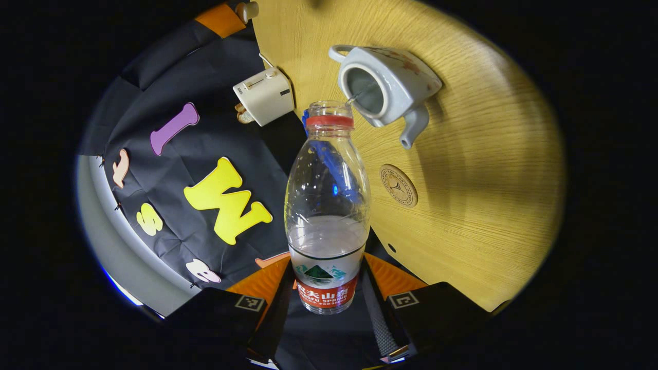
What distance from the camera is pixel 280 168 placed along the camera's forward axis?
0.594m

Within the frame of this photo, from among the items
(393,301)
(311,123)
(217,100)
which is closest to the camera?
(393,301)

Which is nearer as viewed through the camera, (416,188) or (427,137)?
(427,137)

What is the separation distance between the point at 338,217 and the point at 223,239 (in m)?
0.752

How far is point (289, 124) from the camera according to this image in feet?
1.940

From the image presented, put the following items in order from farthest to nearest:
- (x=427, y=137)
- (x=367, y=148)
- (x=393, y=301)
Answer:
(x=367, y=148) → (x=427, y=137) → (x=393, y=301)

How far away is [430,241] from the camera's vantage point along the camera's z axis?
310 millimetres

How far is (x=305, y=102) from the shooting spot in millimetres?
427

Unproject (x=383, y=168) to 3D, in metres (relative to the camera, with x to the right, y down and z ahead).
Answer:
(0.114, -0.047, 0.321)

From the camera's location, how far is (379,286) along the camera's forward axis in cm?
8.5

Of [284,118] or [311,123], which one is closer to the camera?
[311,123]

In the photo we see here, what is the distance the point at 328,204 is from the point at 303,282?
0.077 m

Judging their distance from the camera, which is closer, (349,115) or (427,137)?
(349,115)

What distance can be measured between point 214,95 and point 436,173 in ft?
2.734

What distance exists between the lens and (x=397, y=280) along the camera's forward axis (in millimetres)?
88

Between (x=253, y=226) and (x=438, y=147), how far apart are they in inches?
26.93

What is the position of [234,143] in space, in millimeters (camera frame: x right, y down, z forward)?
(-378, -211, 565)

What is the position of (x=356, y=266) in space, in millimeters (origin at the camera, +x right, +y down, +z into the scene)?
(21, 65, 108)

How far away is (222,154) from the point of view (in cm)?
56.3

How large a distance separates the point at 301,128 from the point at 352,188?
0.585 m

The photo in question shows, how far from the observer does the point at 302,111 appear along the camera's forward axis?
20.23 inches

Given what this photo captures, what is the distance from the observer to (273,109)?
418mm

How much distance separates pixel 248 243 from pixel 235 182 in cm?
31.0
